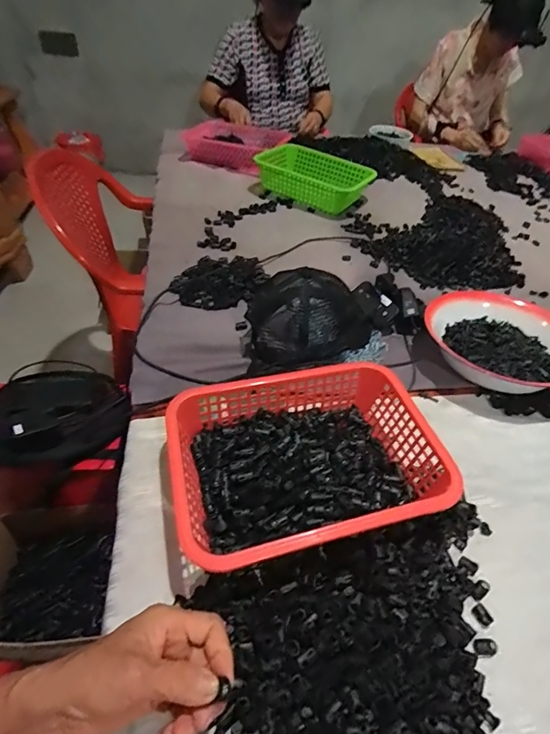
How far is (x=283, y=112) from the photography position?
5.410 feet

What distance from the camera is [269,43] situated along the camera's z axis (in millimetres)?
1550

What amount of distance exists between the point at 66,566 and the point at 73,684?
62.1 cm

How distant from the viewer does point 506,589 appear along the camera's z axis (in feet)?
1.481

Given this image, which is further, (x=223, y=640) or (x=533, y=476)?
(x=533, y=476)

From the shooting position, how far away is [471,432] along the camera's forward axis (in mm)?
602

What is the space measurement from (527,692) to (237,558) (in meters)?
0.304

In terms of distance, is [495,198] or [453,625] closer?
[453,625]

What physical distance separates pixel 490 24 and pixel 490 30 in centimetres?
1.7

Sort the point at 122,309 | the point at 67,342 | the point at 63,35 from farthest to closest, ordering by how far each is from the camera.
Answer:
the point at 63,35 > the point at 67,342 > the point at 122,309

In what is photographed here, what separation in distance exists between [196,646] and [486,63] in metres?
2.063

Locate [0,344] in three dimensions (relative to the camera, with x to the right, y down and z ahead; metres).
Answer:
(-0.846, -0.070, 1.273)

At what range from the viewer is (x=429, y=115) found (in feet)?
5.569

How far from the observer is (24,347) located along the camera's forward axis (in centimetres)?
132.2

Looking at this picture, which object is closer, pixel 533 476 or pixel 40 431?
pixel 533 476

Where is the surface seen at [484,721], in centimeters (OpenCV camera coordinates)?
(18.5, 31.3, 36.5)

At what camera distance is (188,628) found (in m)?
0.300

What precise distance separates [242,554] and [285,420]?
0.640 ft

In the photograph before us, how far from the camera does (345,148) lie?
4.422 ft

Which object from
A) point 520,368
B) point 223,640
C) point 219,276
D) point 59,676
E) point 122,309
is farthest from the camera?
point 122,309

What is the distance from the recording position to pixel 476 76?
1.597 metres

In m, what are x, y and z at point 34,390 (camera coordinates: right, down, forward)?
(-0.468, 0.047, 0.806)

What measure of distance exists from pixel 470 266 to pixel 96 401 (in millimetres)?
829
